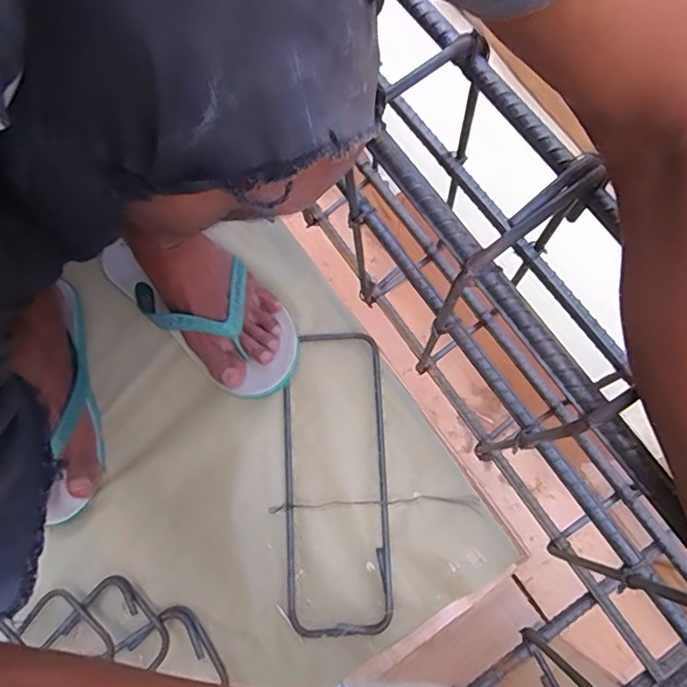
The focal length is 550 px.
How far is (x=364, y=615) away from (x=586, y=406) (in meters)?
0.363

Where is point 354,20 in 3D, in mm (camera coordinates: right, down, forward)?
(4, -109, 184)

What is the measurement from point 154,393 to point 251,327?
133 millimetres

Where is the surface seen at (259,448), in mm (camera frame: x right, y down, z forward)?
(-88, 111, 576)

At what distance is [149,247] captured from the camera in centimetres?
53.8

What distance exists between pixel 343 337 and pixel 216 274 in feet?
0.500

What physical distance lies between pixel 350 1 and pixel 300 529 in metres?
0.476

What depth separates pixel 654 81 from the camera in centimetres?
17.3

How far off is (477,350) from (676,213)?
18.3 cm

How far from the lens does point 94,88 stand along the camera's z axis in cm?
18.3

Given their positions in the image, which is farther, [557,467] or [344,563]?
[344,563]

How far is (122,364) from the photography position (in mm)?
605

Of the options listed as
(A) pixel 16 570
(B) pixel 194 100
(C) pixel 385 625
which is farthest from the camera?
(C) pixel 385 625

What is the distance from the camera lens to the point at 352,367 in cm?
58.9

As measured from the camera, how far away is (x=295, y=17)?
0.171 meters

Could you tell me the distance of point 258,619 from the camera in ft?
1.719

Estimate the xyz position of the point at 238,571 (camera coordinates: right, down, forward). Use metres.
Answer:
(-0.103, 0.225, 0.538)

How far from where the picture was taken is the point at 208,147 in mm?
195

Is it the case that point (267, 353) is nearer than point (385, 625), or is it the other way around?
point (385, 625)

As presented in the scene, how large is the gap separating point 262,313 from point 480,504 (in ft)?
0.977

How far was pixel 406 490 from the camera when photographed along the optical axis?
21.58 inches

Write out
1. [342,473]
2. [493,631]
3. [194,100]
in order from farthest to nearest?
[493,631] > [342,473] > [194,100]

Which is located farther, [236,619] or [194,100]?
[236,619]
